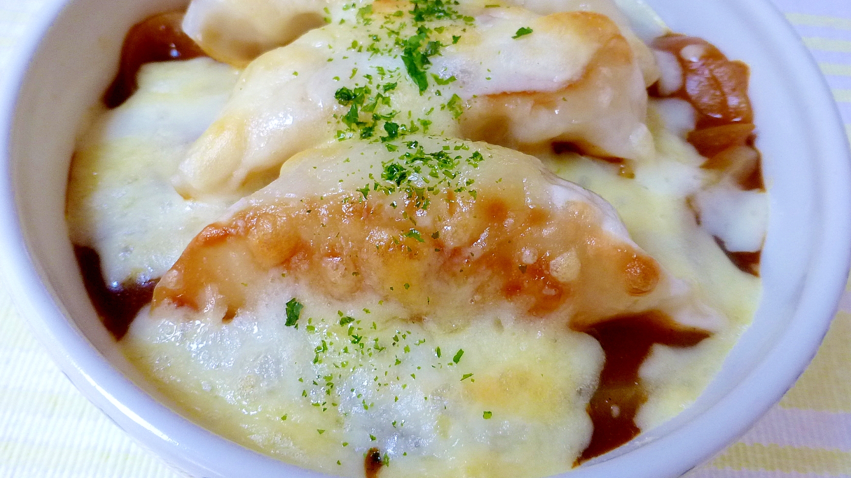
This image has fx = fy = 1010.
Prompt: For the point at column 387, row 0 and the gyoza dumpling at column 422, row 241, whose distance to the camera is larger?
Response: The point at column 387, row 0, by depth.

Prompt: the depth at the point at column 444, row 236? A rough figure will do.
Response: Roughly 0.18 m.

Prompt: Along the viewing direction, how far away is the point at column 621, row 428? A rough figure will do.
Response: 0.18 m, roughly.

Prompt: How far back from the lens is the point at column 554, row 279? A rough figure will do.
Response: 0.18 m from the camera.

Prompt: Q: distance between the point at column 554, row 279 and the point at column 444, row 236? A rough figure will do.
Response: My estimate is 0.02 m.

